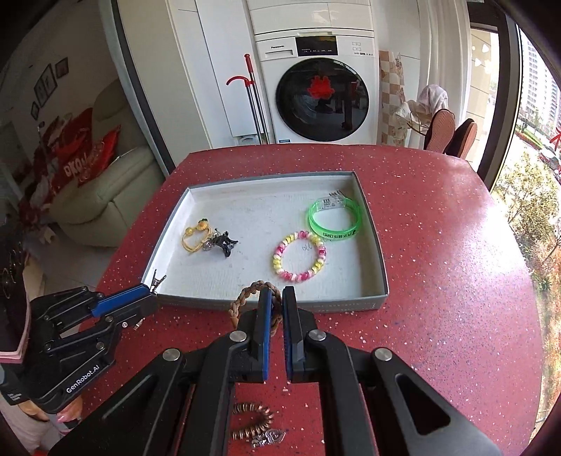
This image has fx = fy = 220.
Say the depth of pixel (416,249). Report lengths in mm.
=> Approximately 249 mm.
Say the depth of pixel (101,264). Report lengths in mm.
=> Approximately 1126 mm.
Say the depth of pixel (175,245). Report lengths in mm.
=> Approximately 321 mm.
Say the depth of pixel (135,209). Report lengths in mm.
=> Approximately 1005 mm.
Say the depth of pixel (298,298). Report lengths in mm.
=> Approximately 236 mm.
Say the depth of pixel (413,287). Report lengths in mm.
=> Approximately 217 mm.
